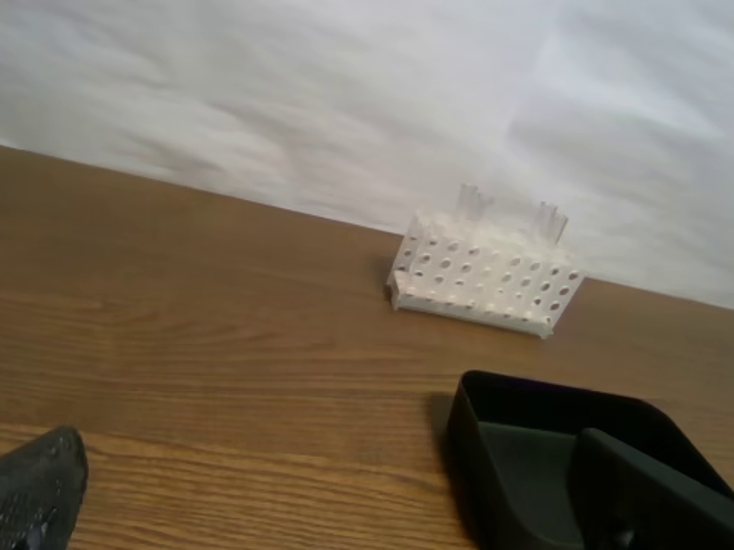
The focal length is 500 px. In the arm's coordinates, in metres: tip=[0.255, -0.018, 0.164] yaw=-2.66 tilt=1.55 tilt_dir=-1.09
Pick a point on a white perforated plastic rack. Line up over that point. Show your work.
White perforated plastic rack: pixel (483, 272)
Where the gripper would land: below the image
Error right in the image ~ 0.171 m
Error up in the image ~ 0.380 m
Image right, in the arm's axes = (cos(yaw), sin(yaw)) = (cos(-2.66), sin(-2.66)) = (-0.886, -0.463)
Image up, in the arm's axes = (-sin(yaw), cos(yaw)) = (0.463, -0.886)
Move = error right * image right + error up * image up = 0.171 * (-0.886, -0.463) + 0.380 * (0.463, -0.886) = (0.024, -0.416) m
New position = tip + move = (0.255, -0.018) + (0.024, -0.416) = (0.279, -0.434) m
Distance to move = sqrt(0.024**2 + (-0.416)**2) = 0.417 m
Lined up before moving (within 0.02 m)? 0.417 >= 0.02, so no
